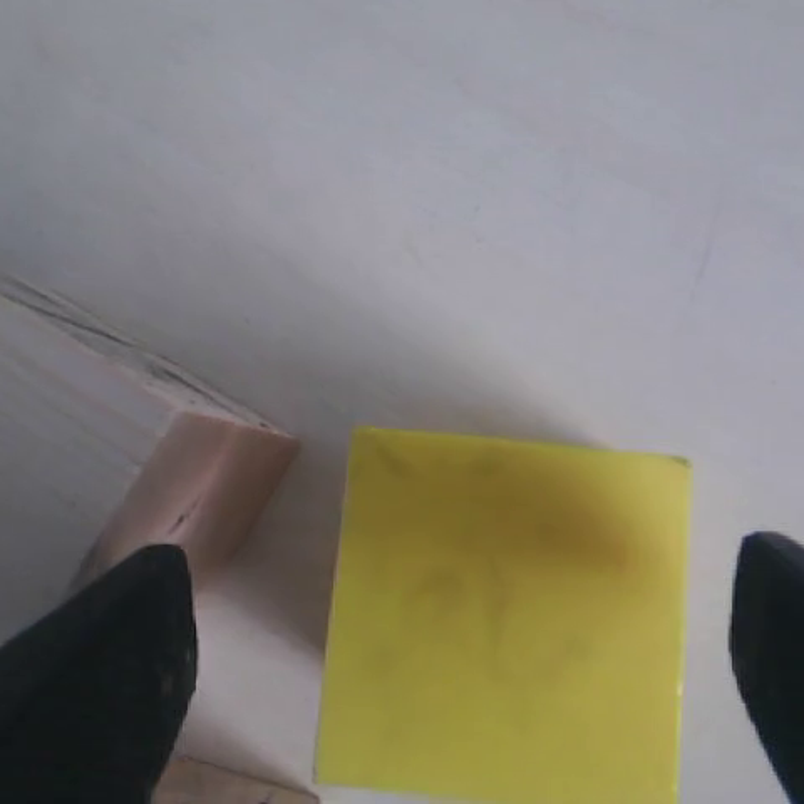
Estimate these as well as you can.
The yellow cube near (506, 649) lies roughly 0.022 meters from the fingertips.
